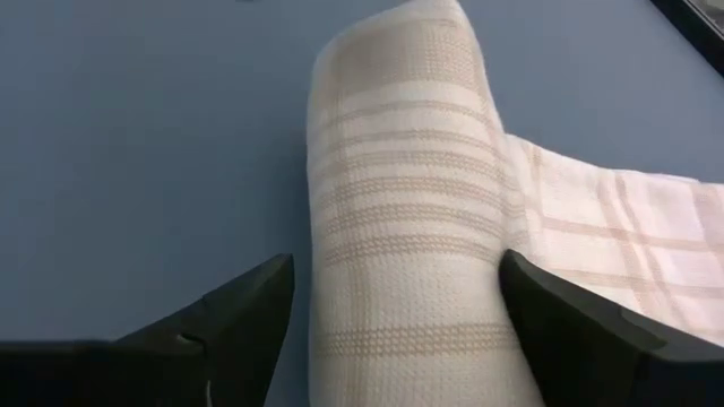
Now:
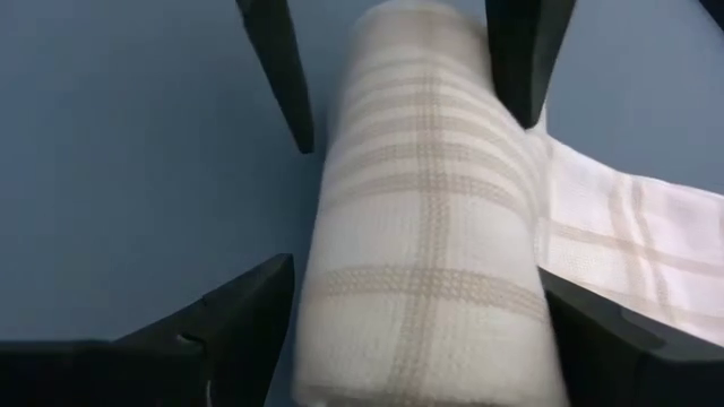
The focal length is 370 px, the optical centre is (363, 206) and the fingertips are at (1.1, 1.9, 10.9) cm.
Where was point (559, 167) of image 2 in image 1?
[545, 170]
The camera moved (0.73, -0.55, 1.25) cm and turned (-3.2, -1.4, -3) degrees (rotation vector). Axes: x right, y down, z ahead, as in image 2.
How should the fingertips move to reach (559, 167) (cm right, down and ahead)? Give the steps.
Match in image 1: (545, 170)
Lens distortion: small
Corrected for the turn = (545, 170) rotated by (3.2, 1.4, 3) degrees = (560, 158)
Disparity in y = 158 - 167 = -9 px, too small to triangulate
Depth ~ 17.2 cm
Right of the camera = (x - centre x) * depth / focal length = (559 - 363) * 17.2 / 370 = 9.1 cm
Down from the camera = (y - centre y) * depth / focal length = (167 - 206) * 17.2 / 370 = -1.8 cm
Offset = (right, down, depth) - fingertips = (9.1, -1.8, 17.2) - (1.1, 1.9, 10.9) = (8.0, -3.7, 6.3) cm
Would the fingertips close on that exact spot? no
